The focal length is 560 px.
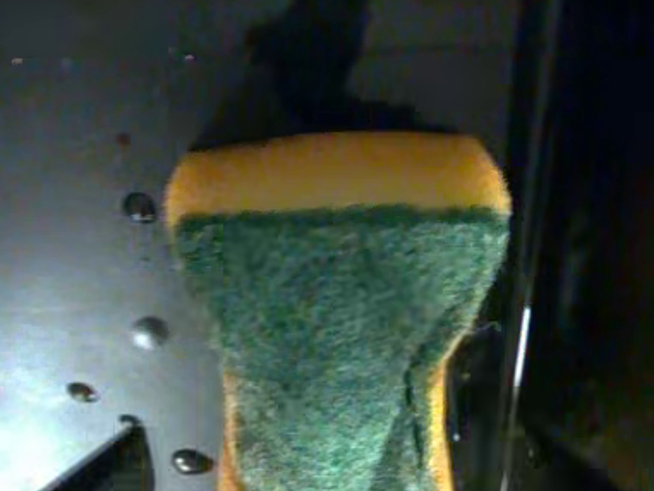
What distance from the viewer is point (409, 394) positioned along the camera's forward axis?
95 mm

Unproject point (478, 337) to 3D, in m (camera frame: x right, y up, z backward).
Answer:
(0.034, -0.021, -0.125)

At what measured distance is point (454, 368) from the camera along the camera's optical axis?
5.02 inches

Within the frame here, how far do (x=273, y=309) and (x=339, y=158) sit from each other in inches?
1.05

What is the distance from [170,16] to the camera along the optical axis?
0.098 m

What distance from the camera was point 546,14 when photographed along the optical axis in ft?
0.328

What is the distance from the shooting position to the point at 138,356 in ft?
0.405

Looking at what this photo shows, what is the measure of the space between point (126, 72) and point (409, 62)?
0.168ft

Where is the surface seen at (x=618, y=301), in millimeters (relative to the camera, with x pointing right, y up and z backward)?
(53, -10, -100)

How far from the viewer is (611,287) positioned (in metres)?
0.102

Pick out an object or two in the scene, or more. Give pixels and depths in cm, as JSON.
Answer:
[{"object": "sponge", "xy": [333, 342], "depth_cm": 8.9}]

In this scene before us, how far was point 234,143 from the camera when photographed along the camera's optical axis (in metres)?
0.106

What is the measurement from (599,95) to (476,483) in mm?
99

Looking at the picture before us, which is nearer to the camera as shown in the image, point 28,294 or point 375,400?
point 375,400

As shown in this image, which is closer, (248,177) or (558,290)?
(248,177)

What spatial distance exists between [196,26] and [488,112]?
0.184ft

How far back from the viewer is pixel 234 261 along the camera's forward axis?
8.3 centimetres

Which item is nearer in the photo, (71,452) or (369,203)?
(369,203)
